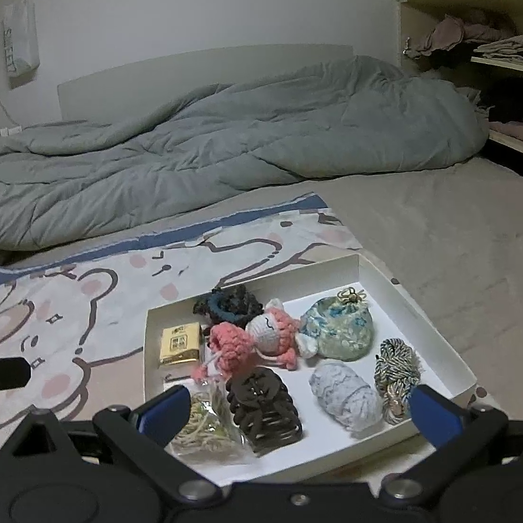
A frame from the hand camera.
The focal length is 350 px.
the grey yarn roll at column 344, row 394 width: 4.7 centimetres.
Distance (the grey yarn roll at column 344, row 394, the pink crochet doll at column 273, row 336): 11.2 centimetres.
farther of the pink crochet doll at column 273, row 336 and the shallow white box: The shallow white box.
